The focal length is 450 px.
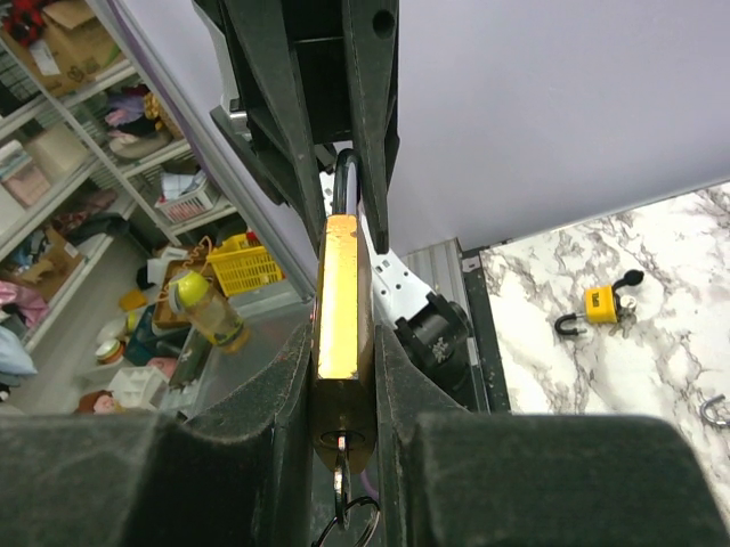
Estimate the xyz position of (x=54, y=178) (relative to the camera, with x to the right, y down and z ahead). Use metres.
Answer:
(-1.491, -0.464, 2.103)

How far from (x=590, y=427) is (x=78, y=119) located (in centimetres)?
258.8

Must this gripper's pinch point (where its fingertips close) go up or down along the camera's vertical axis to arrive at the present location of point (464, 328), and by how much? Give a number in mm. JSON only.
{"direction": "down", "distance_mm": 41}

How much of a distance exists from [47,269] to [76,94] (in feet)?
2.598

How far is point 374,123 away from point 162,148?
2.291m

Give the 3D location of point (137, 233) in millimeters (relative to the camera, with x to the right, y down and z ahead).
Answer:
(-1360, -253, 2623)

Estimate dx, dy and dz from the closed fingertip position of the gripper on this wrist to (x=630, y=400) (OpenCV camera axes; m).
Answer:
(0.299, 0.120, 0.346)

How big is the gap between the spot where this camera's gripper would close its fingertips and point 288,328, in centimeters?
69.9

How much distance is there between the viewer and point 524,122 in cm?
66.5

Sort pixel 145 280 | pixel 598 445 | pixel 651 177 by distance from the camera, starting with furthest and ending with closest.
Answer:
pixel 145 280
pixel 651 177
pixel 598 445

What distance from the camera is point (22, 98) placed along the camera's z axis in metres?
2.133

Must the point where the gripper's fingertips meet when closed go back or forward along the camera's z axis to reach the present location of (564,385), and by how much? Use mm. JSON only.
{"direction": "forward", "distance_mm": 390}

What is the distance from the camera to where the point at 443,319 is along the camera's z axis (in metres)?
0.516

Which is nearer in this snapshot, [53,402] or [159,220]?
[53,402]

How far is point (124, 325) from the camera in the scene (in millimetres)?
2351

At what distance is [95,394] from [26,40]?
4.743ft

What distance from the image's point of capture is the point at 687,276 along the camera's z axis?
0.574 m

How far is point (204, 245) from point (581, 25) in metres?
2.051

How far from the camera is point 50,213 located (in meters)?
2.001

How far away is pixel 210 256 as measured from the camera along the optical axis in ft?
6.243

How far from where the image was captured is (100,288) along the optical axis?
8.124 ft

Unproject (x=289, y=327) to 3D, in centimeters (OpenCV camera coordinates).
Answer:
(-14.6, 9.6, 83.0)

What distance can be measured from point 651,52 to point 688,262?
11.22 inches

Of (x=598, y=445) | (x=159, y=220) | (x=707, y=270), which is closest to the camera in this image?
(x=598, y=445)

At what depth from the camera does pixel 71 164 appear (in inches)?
86.33

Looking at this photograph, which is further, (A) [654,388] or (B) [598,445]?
(A) [654,388]

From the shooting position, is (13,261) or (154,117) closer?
(13,261)
